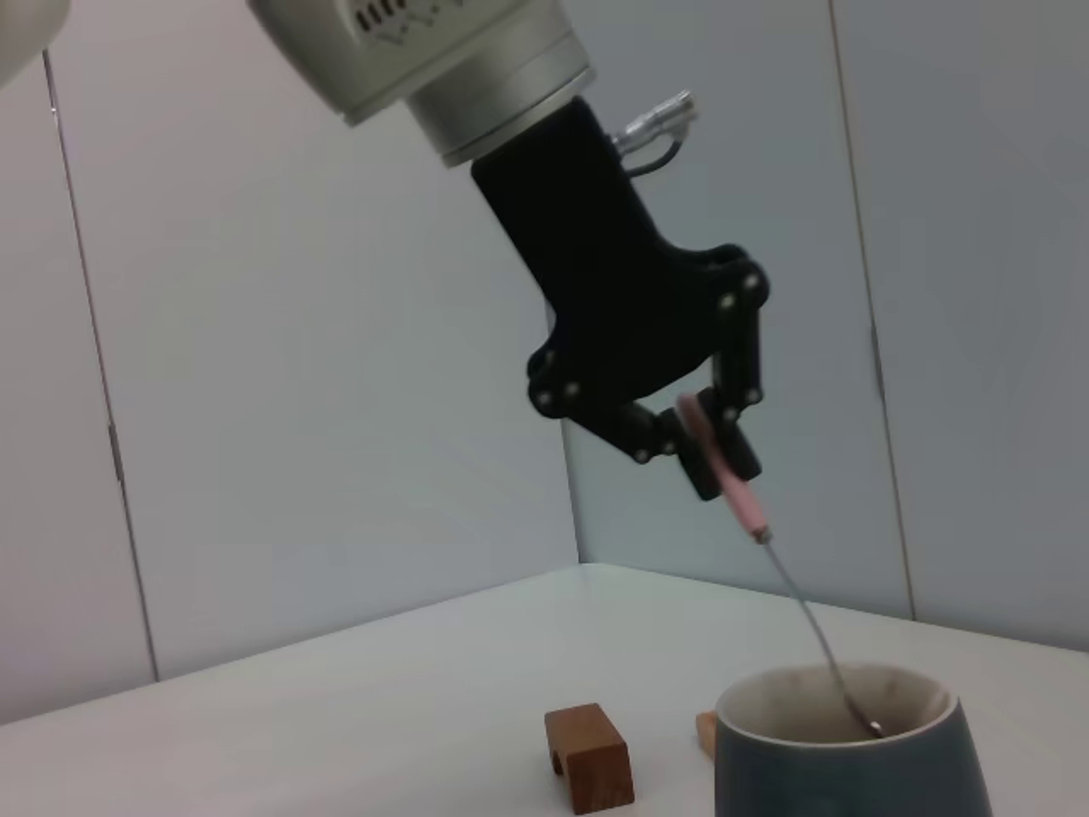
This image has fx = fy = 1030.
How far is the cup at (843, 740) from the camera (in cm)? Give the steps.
True size ≈ 8.0 cm
Edges: (717, 740), (970, 740)
Size in the image = 970 - 717 = 253 px
Depth = focal length * true size / size in the image = 1030 * 8.0 / 253 = 32.6 cm
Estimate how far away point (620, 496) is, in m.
0.970
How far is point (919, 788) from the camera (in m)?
0.315
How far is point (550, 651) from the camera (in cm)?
74.9
